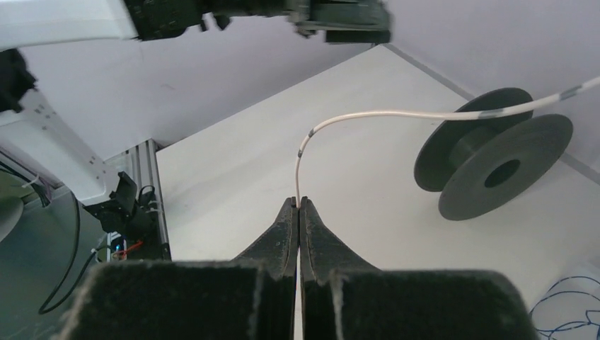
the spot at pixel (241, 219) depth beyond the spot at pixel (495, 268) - 6.5 inches.
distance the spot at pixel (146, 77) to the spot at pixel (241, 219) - 17.4 inches.
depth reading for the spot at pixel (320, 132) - 28.0 inches.
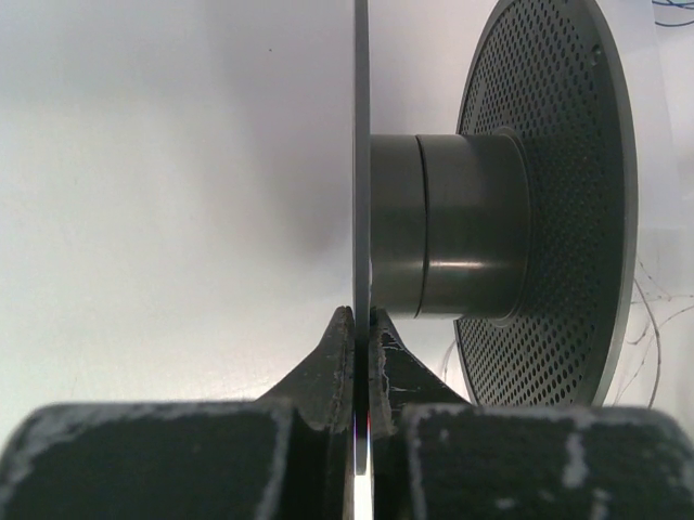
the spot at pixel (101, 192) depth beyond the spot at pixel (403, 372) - 6.7 inches.
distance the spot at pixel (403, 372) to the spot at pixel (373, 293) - 3.0 inches.
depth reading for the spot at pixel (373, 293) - 6.6 inches.
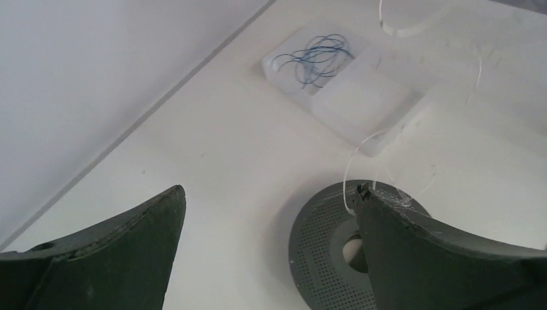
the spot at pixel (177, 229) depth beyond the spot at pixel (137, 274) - 1.6 inches.
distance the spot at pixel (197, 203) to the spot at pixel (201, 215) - 1.0 inches.
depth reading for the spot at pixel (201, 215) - 19.8 inches.
